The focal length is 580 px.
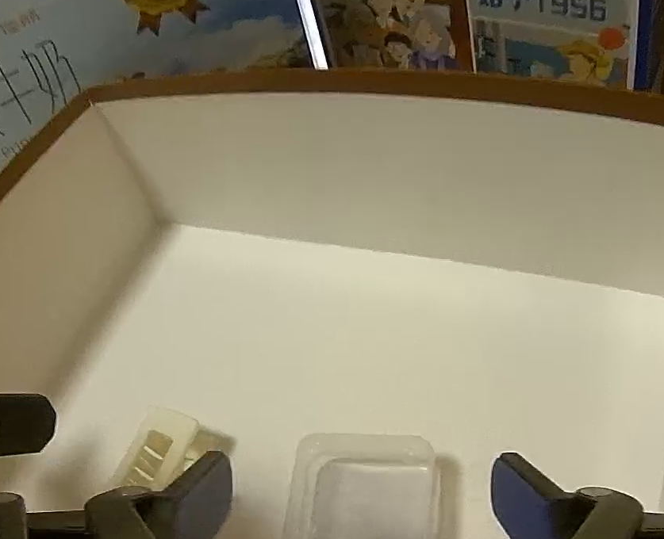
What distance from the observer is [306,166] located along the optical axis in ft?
1.024

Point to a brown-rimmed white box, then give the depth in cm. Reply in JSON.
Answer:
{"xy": [404, 87], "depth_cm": 25.3}

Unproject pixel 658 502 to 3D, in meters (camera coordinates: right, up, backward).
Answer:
(0.139, -0.097, -0.210)

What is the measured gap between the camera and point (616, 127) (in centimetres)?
21.8

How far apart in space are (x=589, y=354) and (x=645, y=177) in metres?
0.091

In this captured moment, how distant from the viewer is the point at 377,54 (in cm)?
39.2

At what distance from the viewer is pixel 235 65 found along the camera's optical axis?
350 millimetres

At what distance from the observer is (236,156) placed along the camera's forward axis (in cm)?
32.8

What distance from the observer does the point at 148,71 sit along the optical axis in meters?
0.343

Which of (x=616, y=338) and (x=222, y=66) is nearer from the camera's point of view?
(x=616, y=338)

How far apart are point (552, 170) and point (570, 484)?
0.138 meters

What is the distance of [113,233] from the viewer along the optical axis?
373 millimetres

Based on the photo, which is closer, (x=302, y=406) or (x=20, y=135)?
(x=302, y=406)

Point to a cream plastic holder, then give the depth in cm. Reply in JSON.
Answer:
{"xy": [158, 448], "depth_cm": 25.9}

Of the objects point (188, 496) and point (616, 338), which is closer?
point (188, 496)

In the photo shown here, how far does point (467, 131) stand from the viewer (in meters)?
0.255

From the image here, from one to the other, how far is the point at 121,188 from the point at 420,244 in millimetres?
198

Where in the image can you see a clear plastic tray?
(364, 519)

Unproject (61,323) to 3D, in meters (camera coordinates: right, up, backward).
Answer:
(-0.168, -0.030, -0.340)

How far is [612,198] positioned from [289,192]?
0.174 meters
